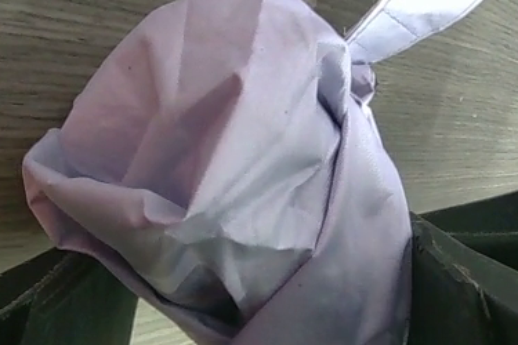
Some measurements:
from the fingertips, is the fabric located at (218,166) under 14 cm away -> Yes
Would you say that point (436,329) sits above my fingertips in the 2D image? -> No
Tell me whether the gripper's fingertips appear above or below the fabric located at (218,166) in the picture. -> Below
